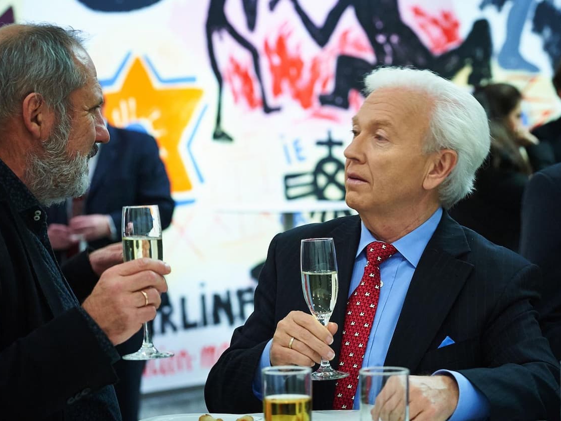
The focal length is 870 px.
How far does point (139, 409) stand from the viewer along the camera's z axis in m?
5.02

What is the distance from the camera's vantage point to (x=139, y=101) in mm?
5491

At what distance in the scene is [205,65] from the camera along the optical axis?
18.6 feet

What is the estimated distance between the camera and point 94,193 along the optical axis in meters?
4.42

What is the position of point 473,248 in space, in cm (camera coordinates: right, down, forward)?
(54, 11, 240)

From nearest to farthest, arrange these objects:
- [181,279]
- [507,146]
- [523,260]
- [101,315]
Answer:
[101,315]
[523,260]
[507,146]
[181,279]

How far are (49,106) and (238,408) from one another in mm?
906

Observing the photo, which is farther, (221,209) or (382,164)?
(221,209)

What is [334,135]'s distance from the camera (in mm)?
6078

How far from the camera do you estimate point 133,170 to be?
177 inches

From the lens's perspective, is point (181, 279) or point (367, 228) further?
point (181, 279)

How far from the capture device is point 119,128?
4620mm

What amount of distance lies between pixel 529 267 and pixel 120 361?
2.53 m

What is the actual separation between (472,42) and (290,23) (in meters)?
1.50

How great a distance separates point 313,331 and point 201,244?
369cm

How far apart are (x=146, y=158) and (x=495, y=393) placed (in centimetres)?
286

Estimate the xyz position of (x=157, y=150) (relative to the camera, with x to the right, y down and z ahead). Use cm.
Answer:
(-64, -32, 461)

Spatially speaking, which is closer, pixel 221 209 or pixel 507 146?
pixel 507 146

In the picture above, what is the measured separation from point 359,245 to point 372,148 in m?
0.28

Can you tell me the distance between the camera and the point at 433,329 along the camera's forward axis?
2240 mm

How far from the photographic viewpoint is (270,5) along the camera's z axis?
5.83 meters

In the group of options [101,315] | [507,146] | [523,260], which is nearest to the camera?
[101,315]

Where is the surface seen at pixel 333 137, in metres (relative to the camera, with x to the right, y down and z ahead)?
(0.37, -0.51, 6.08)
